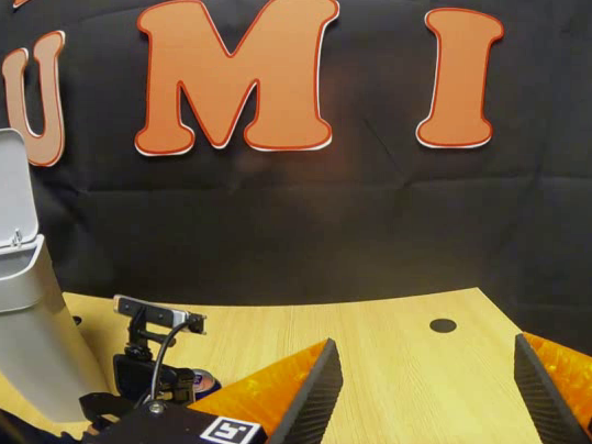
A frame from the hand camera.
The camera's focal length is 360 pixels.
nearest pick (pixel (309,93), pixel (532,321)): Pixel (309,93)
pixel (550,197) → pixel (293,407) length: 30.0 inches
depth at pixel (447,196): 24.5 inches
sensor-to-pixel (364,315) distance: 27.0 inches
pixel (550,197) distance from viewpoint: 24.2 inches
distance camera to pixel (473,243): 26.2 inches
